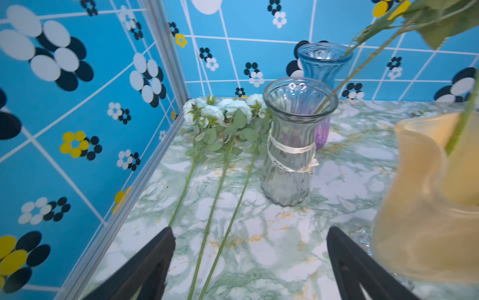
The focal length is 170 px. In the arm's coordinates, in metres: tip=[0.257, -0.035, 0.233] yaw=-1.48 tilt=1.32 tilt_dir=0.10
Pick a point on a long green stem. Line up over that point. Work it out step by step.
Long green stem: at (228, 230)
Going straight down, the gripper lands: below the picture
Offset right in the picture ≈ -0.037 m
Offset up in the picture ≈ 0.086 m
Picture right, in the arm's axes = (cos(yaw), sin(yaw)) = (cos(-1.48), sin(-1.48)) = (0.091, -0.996)
Picture up, in the arm's axes = (-sin(yaw), cos(yaw)) = (0.996, 0.091)
Move = offset right * picture right + offset up * picture up = -0.037 * (0.091, -0.996) + 0.086 * (0.996, 0.091) = (0.082, 0.045) m
Target = tip + move = (0.257, -0.035) + (0.082, 0.045) = (0.339, 0.010) m
Length of the move = sqrt(0.082^2 + 0.045^2) = 0.094 m
Lined up to begin with (within 0.02 m)? 0.094 >= 0.02, so no
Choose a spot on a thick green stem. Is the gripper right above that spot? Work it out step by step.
Thick green stem: at (195, 159)
Going straight down, the gripper lands: below the picture
Offset right in the picture ≈ -0.142 m
Offset up in the picture ≈ 0.263 m
Picture right, in the arm's axes = (cos(yaw), sin(yaw)) = (cos(-1.48), sin(-1.48)) = (0.091, -0.996)
Picture up, in the arm's axes = (-sin(yaw), cos(yaw)) = (0.996, 0.091)
Move = offset right * picture right + offset up * picture up = -0.142 * (0.091, -0.996) + 0.263 * (0.996, 0.091) = (0.249, 0.165) m
Target = tip + move = (0.257, -0.035) + (0.249, 0.165) = (0.506, 0.130) m
Length of the move = sqrt(0.249^2 + 0.165^2) = 0.299 m
Lined up (within 0.02 m)? 0.299 >= 0.02, so no
